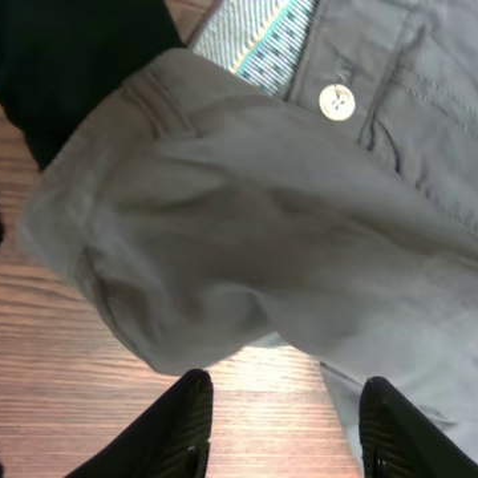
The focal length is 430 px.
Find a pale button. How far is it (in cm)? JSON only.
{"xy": [336, 98], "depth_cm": 19.6}
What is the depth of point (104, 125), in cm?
14.8
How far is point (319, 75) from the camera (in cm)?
19.1
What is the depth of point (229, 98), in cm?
14.4
